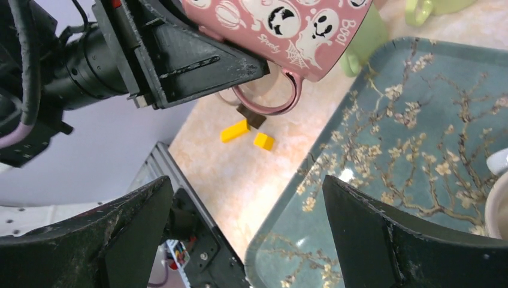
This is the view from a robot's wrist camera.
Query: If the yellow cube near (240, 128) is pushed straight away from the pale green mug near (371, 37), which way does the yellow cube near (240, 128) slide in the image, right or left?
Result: Left
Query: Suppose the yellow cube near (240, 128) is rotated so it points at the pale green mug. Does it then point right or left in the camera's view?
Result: Right
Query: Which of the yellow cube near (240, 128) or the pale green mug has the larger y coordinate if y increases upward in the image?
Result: The pale green mug
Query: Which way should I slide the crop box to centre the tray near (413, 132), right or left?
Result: Right
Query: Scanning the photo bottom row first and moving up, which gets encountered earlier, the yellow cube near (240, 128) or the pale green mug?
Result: The yellow cube
